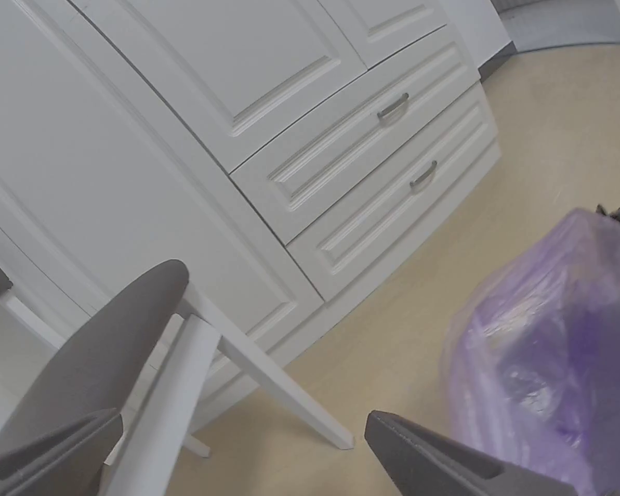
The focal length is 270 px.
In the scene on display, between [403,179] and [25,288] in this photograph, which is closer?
[25,288]

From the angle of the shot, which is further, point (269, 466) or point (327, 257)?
point (327, 257)

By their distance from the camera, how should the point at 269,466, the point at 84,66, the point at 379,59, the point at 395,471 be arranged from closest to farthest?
the point at 395,471, the point at 84,66, the point at 269,466, the point at 379,59

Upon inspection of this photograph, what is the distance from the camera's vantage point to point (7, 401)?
1.042 feet

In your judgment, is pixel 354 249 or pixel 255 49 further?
pixel 354 249

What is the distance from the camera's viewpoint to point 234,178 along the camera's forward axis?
48.7 cm

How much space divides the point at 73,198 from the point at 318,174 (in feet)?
1.565

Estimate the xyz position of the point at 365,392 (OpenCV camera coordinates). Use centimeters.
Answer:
(12.0, 27.6, 49.1)

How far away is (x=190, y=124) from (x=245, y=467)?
0.703 metres

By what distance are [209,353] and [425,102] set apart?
0.726 meters

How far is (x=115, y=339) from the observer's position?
0.473ft

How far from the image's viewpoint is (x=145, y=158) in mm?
411

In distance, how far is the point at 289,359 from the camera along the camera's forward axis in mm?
654

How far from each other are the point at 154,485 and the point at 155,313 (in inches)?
5.00

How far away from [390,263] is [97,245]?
2.214ft

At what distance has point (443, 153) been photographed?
701 mm

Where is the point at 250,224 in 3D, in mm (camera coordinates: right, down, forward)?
(-115, -48, 522)

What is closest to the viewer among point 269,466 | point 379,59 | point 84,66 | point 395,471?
point 395,471

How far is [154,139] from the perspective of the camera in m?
0.411

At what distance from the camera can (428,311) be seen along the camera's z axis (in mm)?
571

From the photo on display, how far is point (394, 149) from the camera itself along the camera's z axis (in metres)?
0.622

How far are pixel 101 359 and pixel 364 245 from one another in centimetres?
59.2

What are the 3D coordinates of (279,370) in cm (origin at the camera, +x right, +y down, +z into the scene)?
(-3.3, 15.4, 31.7)
